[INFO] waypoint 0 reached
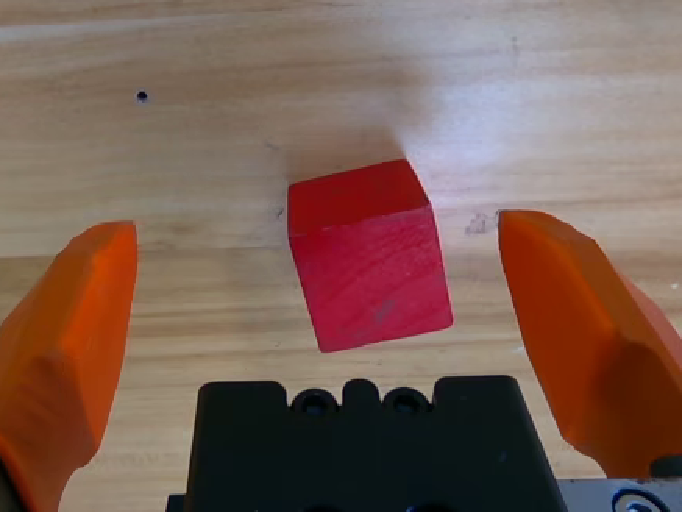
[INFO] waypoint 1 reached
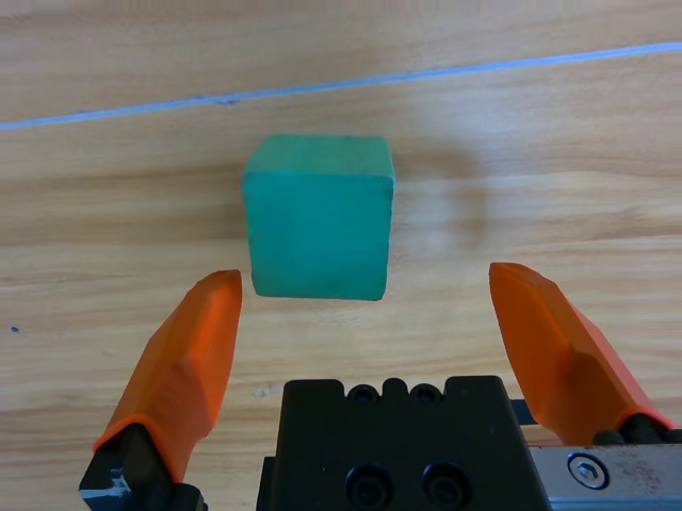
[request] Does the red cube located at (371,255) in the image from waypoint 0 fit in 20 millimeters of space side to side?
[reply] nope
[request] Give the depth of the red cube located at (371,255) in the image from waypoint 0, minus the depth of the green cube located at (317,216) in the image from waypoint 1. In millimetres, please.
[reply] 52 millimeters
